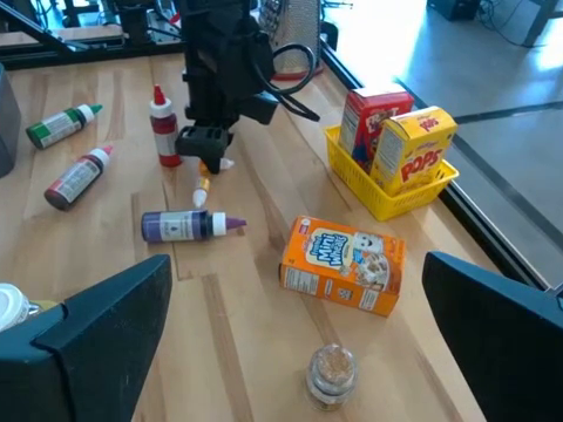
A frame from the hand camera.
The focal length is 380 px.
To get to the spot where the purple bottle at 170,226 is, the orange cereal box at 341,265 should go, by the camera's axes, 18.6 cm left, 3.7 cm up and 4.6 cm forward.
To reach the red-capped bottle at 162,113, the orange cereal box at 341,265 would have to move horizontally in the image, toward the left.
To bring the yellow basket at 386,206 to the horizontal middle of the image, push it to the left.
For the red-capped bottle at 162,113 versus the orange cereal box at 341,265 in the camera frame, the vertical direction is up.
